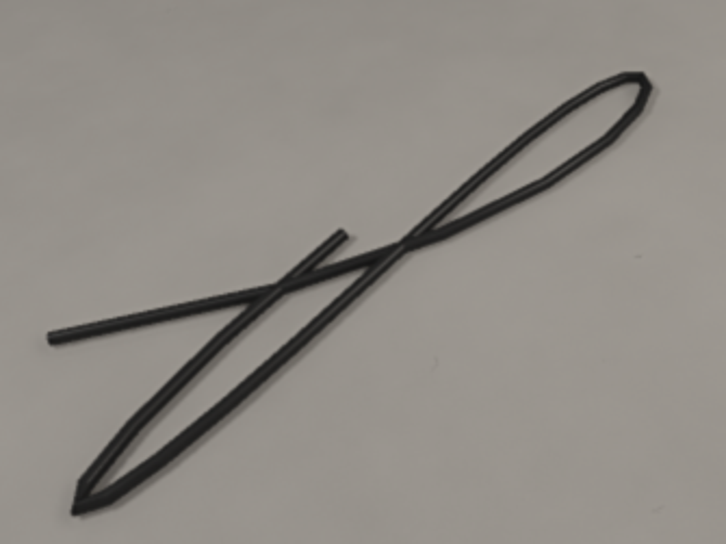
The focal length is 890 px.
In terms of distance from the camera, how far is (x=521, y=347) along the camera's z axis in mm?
257

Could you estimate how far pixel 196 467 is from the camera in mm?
252

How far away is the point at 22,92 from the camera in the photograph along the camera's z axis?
1.343ft

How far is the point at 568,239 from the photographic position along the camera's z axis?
0.284m

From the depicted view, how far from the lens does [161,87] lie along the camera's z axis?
0.393 m

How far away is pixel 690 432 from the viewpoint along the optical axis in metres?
0.226

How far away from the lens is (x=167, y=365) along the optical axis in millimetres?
280
